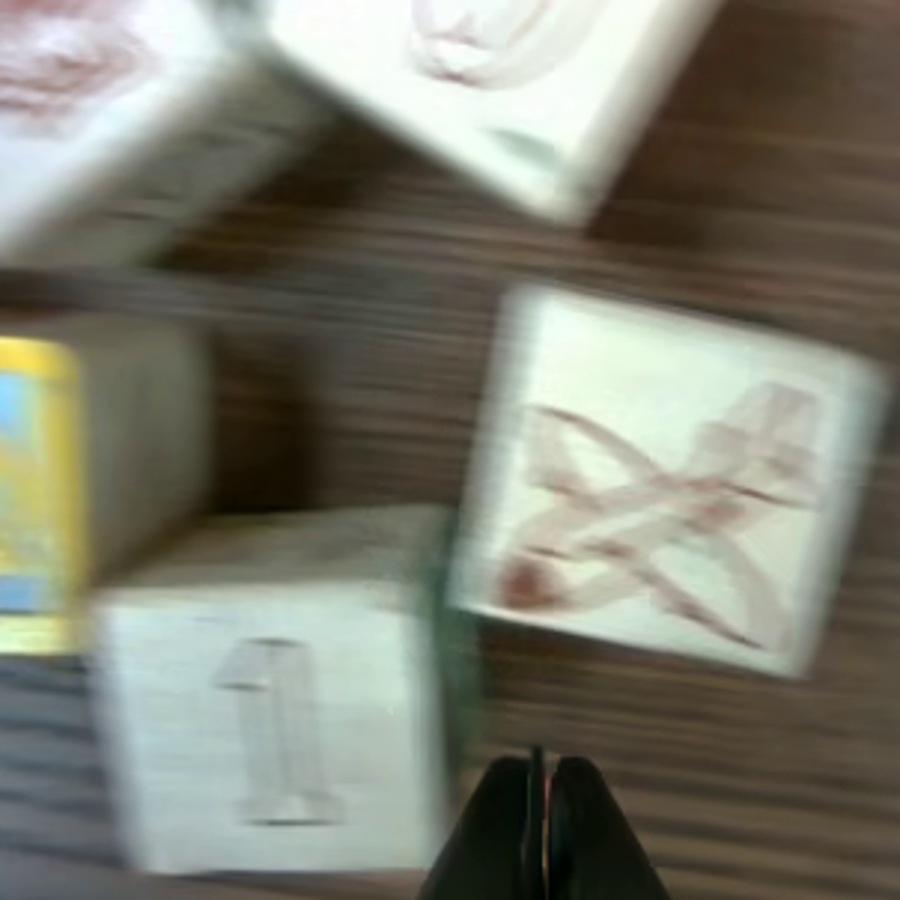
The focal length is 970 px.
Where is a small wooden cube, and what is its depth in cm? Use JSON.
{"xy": [287, 654], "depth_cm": 8.7}
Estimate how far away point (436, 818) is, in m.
0.09
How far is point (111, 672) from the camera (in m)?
0.09
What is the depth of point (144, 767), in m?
0.09
